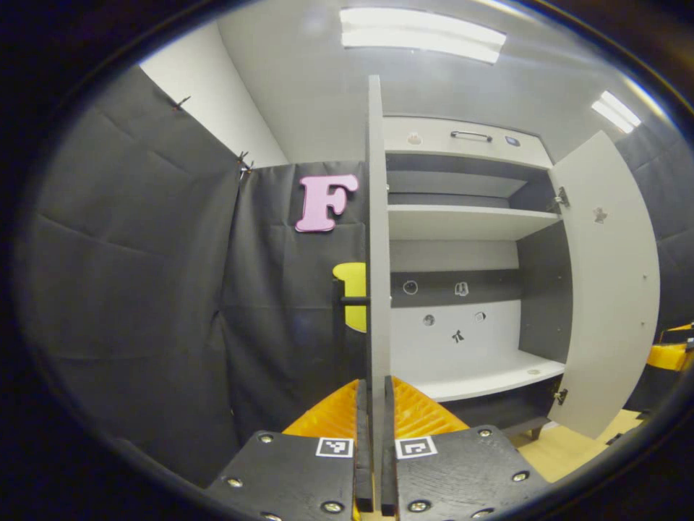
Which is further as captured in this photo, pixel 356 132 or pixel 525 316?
pixel 356 132

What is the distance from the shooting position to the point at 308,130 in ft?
6.458

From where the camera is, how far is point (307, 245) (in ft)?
3.128

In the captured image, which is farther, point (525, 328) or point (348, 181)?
point (348, 181)

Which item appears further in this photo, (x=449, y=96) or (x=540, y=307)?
(x=449, y=96)

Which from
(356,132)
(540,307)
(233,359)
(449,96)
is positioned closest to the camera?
(540,307)

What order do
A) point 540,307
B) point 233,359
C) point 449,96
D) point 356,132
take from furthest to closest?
point 356,132, point 449,96, point 233,359, point 540,307

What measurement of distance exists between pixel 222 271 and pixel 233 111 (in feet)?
4.451

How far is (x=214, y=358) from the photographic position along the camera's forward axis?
0.784 m

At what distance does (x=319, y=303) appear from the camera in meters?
0.902

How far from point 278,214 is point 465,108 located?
1.553 m

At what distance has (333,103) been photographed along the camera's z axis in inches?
62.22

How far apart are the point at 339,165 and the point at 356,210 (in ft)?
1.026

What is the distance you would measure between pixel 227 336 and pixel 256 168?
37.08 inches

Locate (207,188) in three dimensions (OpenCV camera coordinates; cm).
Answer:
(-60.8, -35.0, 82.5)

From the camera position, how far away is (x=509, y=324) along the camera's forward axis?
603mm

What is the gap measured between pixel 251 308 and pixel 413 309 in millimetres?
648

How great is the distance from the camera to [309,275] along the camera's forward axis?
92.5cm

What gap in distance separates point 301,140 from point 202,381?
246.8 centimetres

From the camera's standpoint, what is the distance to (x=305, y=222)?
3.214 ft

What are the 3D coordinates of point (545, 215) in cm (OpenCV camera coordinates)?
(47.7, -12.9, 39.9)

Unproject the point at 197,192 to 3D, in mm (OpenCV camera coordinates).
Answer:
(-615, -310, 763)

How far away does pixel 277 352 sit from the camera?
0.861m
